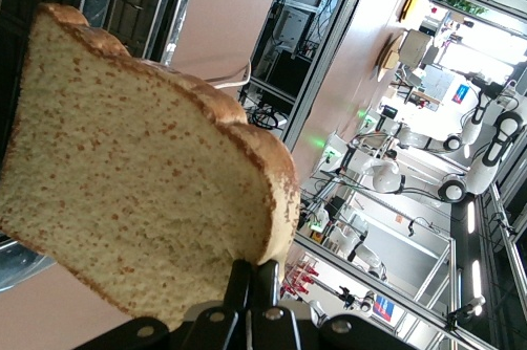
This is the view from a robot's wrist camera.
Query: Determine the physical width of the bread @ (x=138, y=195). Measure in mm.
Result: Somewhere near 134 mm.
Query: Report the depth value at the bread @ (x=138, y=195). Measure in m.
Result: 0.164 m, roughly.
